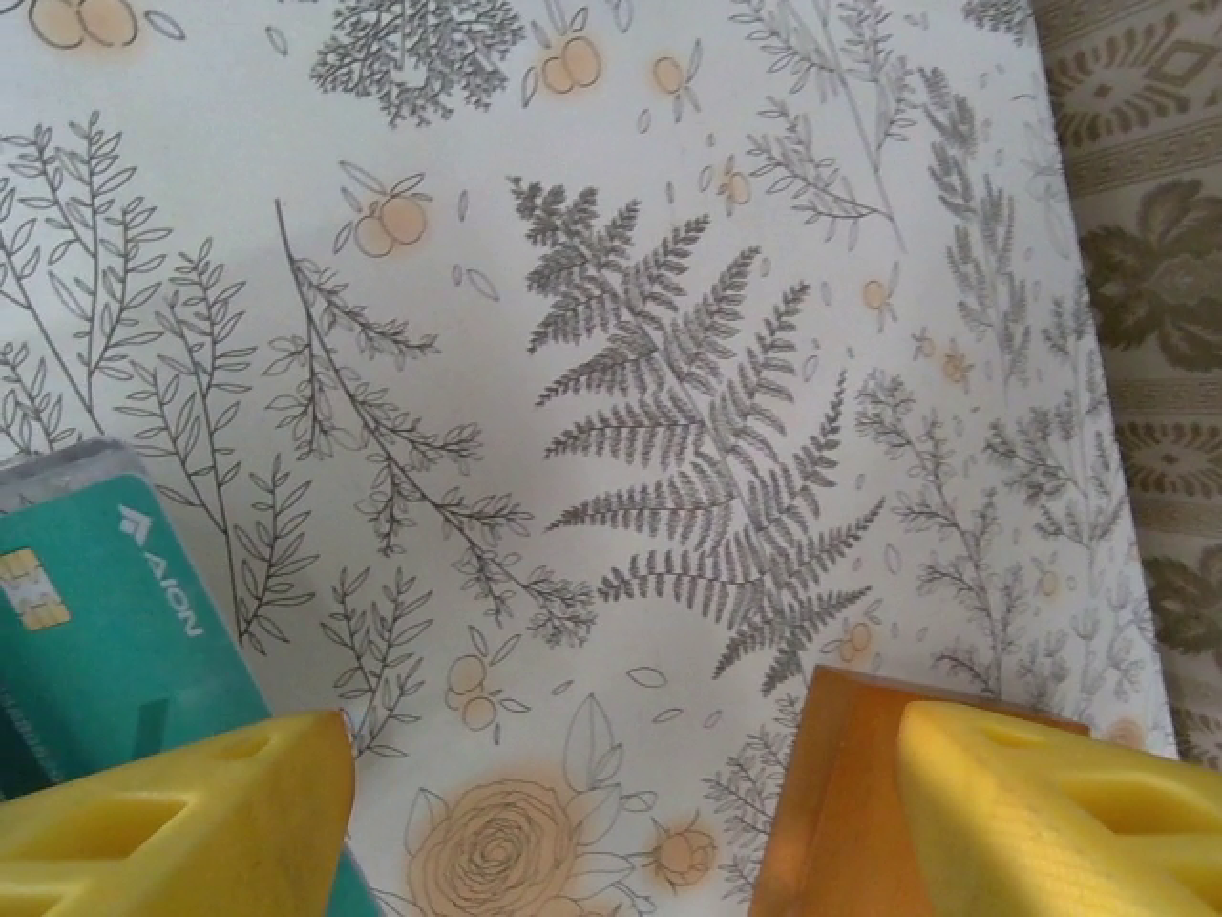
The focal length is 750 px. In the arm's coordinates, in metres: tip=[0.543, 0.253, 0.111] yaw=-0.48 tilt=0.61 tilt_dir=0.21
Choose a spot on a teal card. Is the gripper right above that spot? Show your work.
Teal card: at (105, 595)
Where the gripper would land: (435, 592)
Error right in the image ≈ -0.058 m
Error up in the image ≈ 0.020 m
Image right, in the arm's axes = (cos(yaw), sin(yaw)) = (cos(-0.48), sin(-0.48)) = (0.887, -0.462)
Image up, in the arm's axes = (-sin(yaw), cos(yaw)) = (0.462, 0.887)
Move = error right × image right + error up × image up = -0.058 × (0.887, -0.462) + 0.020 × (0.462, 0.887) = (-0.042, 0.045) m
Goal = tip + move = (0.543, 0.253) + (-0.042, 0.045) = (0.501, 0.298) m
Length of the move = √((-0.042)² + 0.045²) = 0.062 m
Lined up (within 0.02 m)? 0.062 ≥ 0.02, so no
